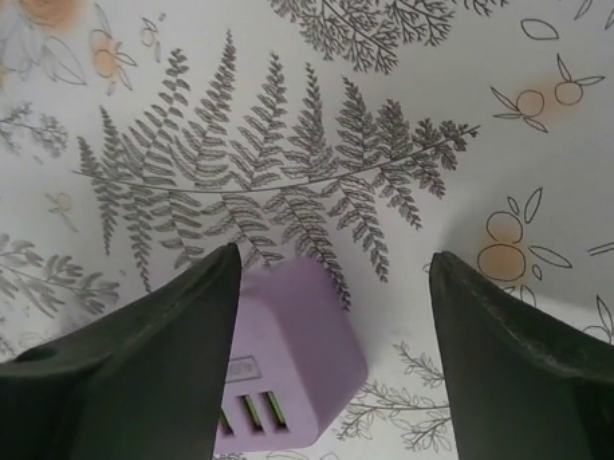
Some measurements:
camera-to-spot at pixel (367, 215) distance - 16cm
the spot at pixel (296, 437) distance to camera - 16cm
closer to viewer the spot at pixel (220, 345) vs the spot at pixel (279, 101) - the spot at pixel (220, 345)
